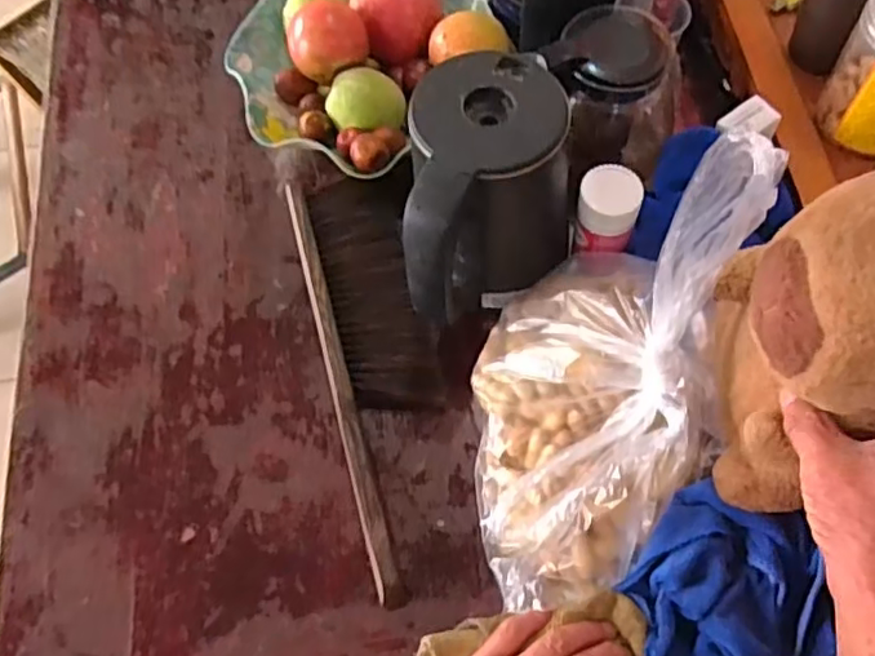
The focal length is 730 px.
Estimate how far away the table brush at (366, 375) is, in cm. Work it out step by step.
Opposite edges: (326, 185), (401, 600)
Real size across the line of sight ≈ 33.4 cm
Size in the image = √((401 - 326)² + (600 - 185)²) = 422 px
Distance = focal length × real size / size in the image = 730 × 33.4 / 422 = 57.8 cm
